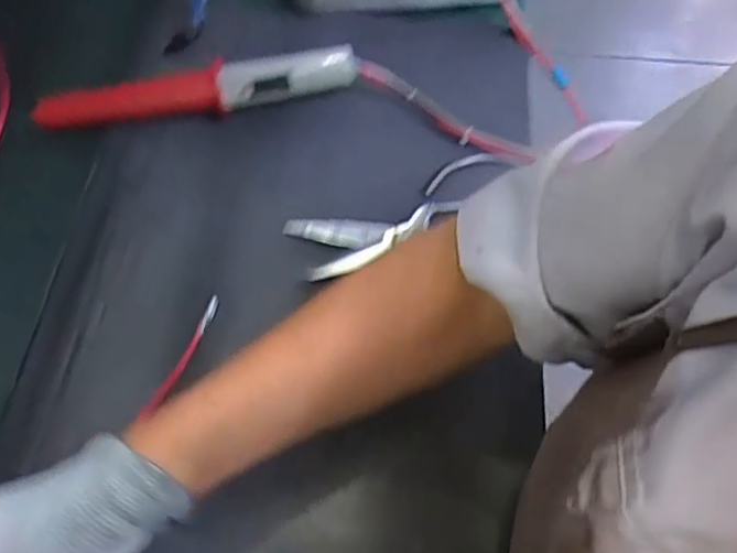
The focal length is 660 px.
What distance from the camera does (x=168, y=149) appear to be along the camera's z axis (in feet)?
1.749

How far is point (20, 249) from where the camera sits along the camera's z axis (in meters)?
0.488

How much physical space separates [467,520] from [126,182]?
14.13 inches

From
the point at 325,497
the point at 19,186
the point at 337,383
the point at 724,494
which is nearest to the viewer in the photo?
the point at 724,494

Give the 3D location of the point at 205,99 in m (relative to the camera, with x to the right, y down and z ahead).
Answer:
(-0.133, -0.144, 0.538)

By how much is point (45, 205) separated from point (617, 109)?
194.0 cm

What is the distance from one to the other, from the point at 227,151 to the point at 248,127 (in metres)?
0.028

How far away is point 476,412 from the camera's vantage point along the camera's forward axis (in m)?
0.413

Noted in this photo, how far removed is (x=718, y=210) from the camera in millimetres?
204

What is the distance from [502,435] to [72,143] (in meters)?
0.407

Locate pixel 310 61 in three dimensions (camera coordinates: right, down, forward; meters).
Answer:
(-0.048, -0.177, 0.542)

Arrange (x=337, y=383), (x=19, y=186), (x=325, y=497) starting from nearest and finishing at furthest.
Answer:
(x=337, y=383), (x=325, y=497), (x=19, y=186)

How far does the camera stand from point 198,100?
1.768 feet

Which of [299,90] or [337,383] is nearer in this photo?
[337,383]

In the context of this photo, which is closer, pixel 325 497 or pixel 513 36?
pixel 325 497

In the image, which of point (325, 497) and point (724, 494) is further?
point (325, 497)

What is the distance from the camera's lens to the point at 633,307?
0.905 feet

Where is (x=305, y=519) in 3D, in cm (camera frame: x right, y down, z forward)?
(-3.7, 14.4, 39.0)

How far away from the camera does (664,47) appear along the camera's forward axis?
204.1 centimetres

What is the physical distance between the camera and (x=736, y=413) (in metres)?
0.201

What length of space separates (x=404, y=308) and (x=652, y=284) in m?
0.117

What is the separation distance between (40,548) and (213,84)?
377 mm

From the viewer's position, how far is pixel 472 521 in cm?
39.8
